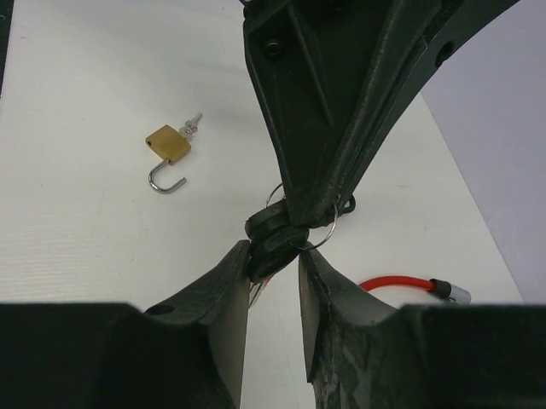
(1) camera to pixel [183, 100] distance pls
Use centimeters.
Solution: 40.1 cm.
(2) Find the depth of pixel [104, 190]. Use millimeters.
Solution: 308 mm.
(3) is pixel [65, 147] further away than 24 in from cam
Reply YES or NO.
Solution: NO.
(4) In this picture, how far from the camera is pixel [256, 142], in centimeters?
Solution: 42.4 cm.
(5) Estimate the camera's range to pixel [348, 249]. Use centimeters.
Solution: 41.4 cm.
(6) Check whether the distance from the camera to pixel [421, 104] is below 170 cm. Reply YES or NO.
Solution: YES.
